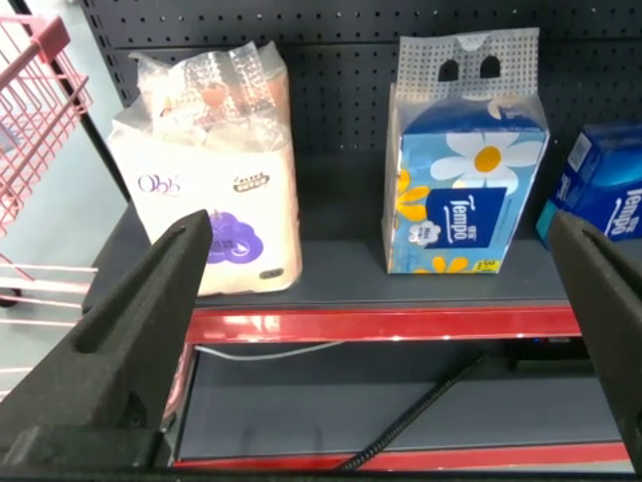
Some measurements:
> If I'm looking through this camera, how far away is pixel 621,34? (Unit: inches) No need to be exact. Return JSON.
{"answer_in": 22}
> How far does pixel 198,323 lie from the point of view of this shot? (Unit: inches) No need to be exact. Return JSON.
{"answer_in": 20}
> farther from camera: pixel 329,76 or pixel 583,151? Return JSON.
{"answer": "pixel 329,76"}
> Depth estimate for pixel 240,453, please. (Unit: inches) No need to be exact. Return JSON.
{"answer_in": 31}
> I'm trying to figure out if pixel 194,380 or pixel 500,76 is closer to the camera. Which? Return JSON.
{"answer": "pixel 500,76"}
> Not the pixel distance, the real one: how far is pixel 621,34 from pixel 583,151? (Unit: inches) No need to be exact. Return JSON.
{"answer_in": 9}
